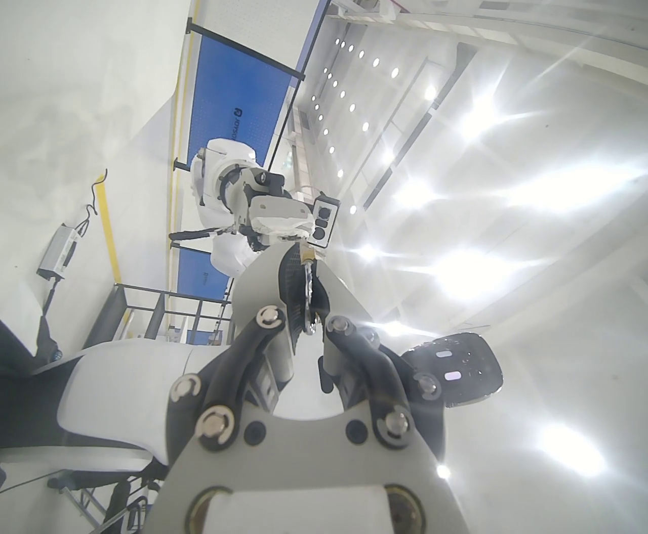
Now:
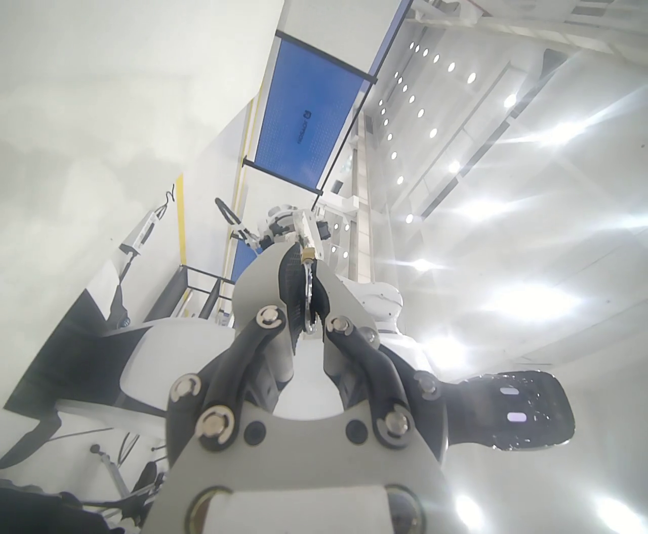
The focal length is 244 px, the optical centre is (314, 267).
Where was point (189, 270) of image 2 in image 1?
[126, 288]
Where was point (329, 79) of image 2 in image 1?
[258, 76]
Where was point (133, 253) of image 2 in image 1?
[56, 277]
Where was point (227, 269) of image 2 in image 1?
[171, 281]
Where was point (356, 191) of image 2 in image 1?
[299, 187]
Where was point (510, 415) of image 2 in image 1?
[447, 375]
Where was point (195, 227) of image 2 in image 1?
[127, 240]
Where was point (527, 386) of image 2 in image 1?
[459, 347]
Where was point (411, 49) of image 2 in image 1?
[337, 45]
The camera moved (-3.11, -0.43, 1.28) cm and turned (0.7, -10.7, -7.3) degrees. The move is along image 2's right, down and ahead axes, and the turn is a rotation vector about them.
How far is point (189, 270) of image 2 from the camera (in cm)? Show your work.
Match in image 1: (126, 288)
Lens distortion: small
Without the rotation = (126, 288) rotated by (-0.7, 10.7, 7.3) degrees = (189, 270)
Disparity in x = 189 − 189 = 0 px, too small to triangulate
Depth by eye ≈ 258.8 cm
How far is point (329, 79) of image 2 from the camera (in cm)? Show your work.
Match in image 1: (258, 76)
Lens distortion: too large to triangulate
Depth by eye ≈ 253.3 cm
